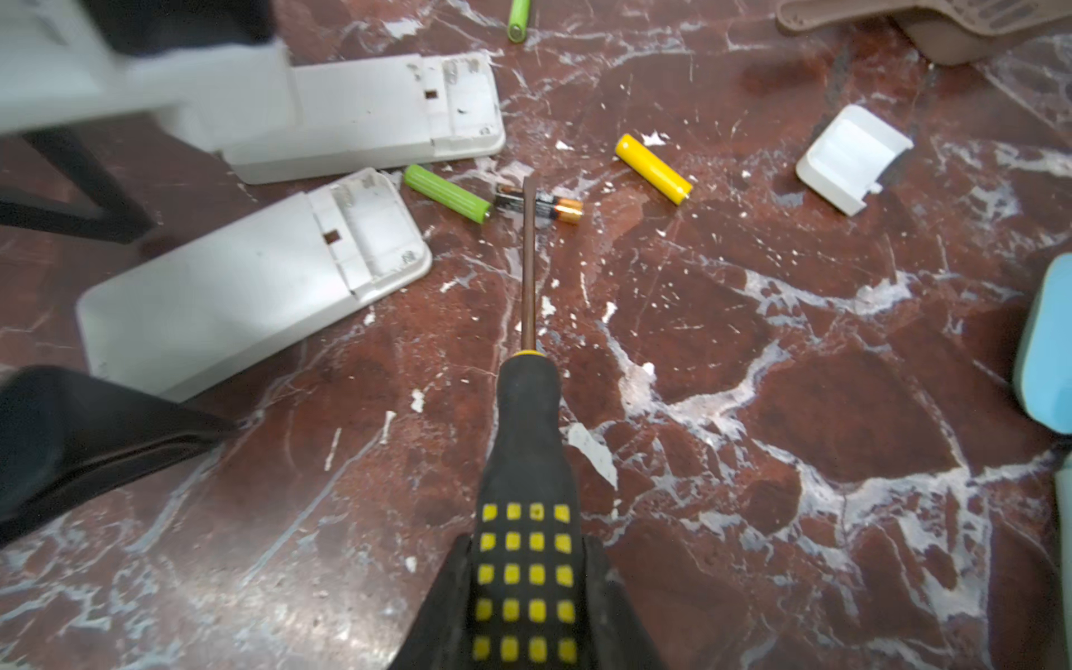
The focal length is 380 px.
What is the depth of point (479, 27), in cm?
22.5
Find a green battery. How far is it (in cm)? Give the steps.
Pixel: (430, 185)
Edges: (405, 172), (488, 215)
Size in pixels = sqrt((488 - 405)^2 + (215 - 172)^2) = 93 px
Real size: about 4.5 cm
Distance from the camera = focal length * real size / size in pixels = 380 * 4.5 / 93 = 18.4 cm
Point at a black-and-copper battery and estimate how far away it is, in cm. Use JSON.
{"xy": [556, 207], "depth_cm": 17.9}
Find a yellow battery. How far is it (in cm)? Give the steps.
Pixel: (675, 187)
Edges: (619, 141), (687, 197)
Size in pixels = sqrt((687 - 619)^2 + (197 - 141)^2) = 88 px
Real size: about 4.4 cm
Distance from the camera = focal length * real size / size in pixels = 380 * 4.4 / 88 = 19.0 cm
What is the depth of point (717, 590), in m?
0.140
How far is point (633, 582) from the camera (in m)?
0.140
